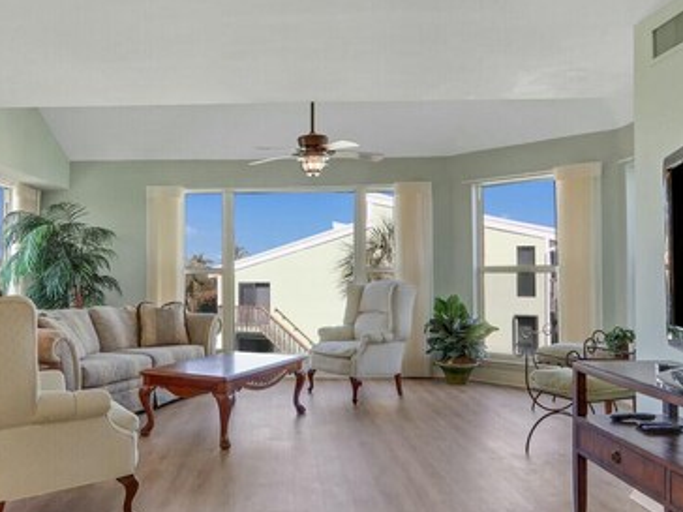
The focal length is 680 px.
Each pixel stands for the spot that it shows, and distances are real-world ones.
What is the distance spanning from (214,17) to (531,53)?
1.78 m

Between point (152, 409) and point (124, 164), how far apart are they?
3268mm

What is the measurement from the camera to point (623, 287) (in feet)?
20.8

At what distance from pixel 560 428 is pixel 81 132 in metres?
5.17

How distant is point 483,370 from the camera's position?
712 cm

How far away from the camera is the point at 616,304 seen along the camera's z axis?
641 centimetres

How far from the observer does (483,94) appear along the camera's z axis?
15.4ft

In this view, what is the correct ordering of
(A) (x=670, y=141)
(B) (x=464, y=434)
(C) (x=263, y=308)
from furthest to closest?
(C) (x=263, y=308) → (B) (x=464, y=434) → (A) (x=670, y=141)

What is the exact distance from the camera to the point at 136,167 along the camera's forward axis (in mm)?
7204

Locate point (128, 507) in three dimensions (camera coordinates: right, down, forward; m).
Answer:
(-0.94, 1.11, 2.92)

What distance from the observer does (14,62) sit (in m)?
3.61

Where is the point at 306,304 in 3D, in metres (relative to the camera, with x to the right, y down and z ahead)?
(-0.40, 0.53, 7.50)

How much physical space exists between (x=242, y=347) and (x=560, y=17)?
5190 millimetres

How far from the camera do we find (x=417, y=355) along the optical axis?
7.20m

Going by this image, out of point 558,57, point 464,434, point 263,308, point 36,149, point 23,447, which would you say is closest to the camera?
point 23,447

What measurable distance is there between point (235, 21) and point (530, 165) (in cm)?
441

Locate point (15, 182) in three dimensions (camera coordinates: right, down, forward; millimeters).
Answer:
(-3193, -719, 6304)

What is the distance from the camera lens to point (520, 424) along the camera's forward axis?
205 inches

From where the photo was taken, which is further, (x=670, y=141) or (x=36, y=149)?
(x=36, y=149)

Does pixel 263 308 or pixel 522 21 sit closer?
pixel 522 21

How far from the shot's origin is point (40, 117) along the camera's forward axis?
629 centimetres

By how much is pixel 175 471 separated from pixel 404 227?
4213 mm

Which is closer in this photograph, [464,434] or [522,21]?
[522,21]
